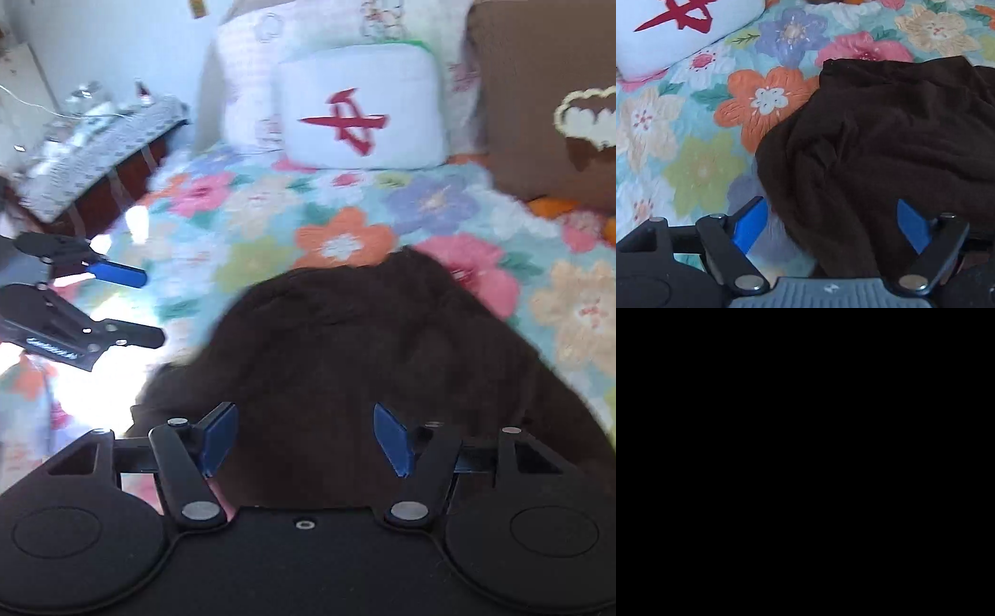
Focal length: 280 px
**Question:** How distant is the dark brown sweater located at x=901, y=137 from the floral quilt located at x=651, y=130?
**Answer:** 381 mm

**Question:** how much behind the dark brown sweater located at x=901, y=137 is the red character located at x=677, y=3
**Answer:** 82 mm

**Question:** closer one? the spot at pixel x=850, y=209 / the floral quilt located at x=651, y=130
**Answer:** The spot at pixel x=850, y=209

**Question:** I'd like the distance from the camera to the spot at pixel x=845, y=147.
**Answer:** 330 mm

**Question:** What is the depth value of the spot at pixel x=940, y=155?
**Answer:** 307 mm

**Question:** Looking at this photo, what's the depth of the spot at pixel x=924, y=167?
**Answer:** 308 mm

